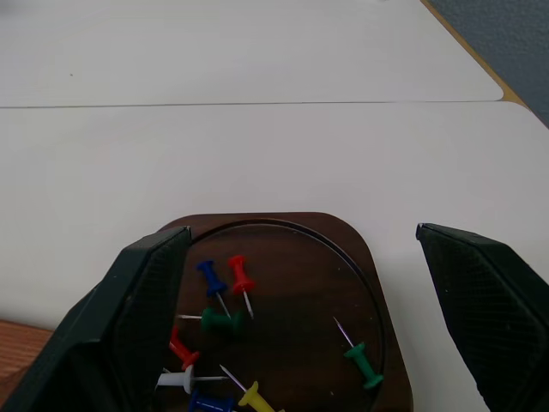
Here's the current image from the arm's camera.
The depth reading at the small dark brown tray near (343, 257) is 148 millimetres.
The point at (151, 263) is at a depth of 71 millimetres.
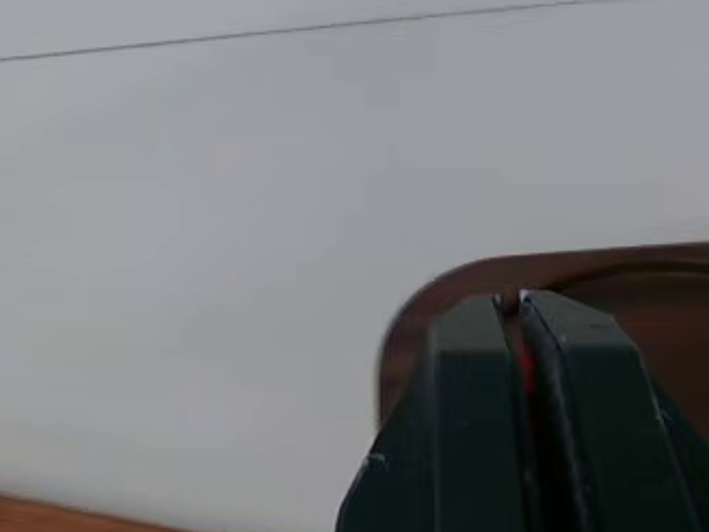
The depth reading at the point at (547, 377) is 76 millimetres.
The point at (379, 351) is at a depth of 152 millimetres.
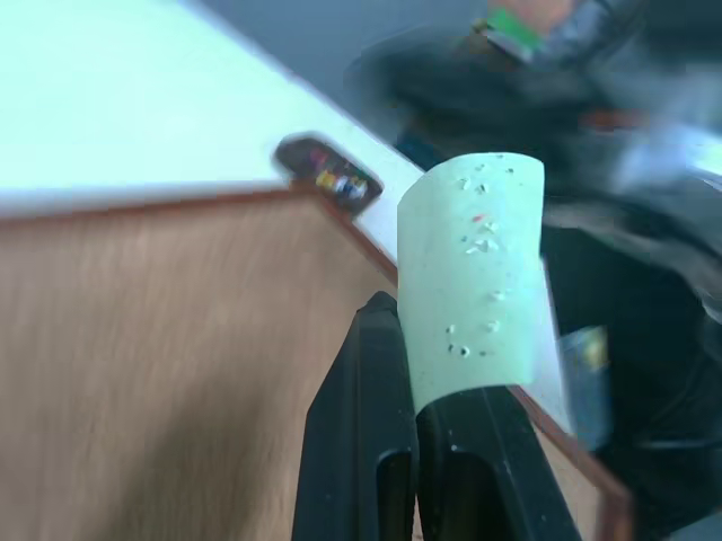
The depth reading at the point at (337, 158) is 398 millimetres.
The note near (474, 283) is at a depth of 70 millimetres.
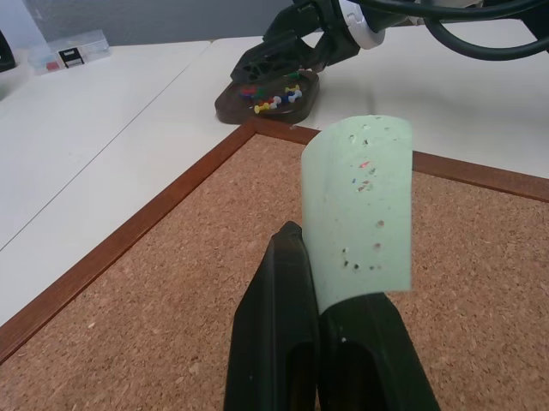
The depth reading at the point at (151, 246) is 193 millimetres.
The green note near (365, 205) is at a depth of 66 millimetres.
